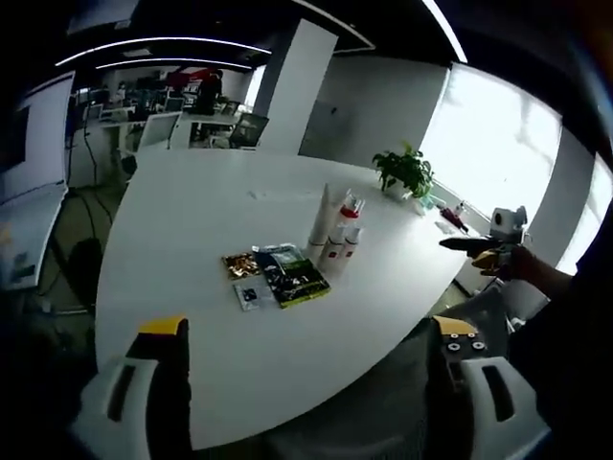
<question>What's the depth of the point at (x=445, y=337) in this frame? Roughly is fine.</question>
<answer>7 cm</answer>
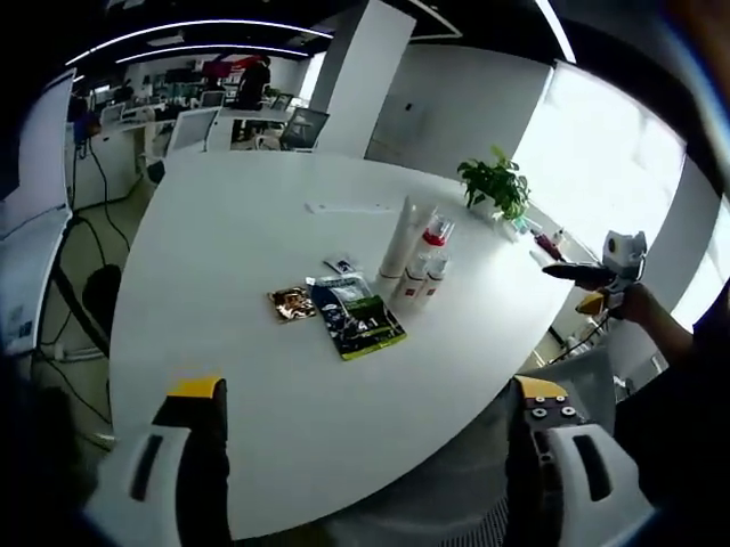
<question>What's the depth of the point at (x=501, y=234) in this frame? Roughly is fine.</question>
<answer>103 cm</answer>
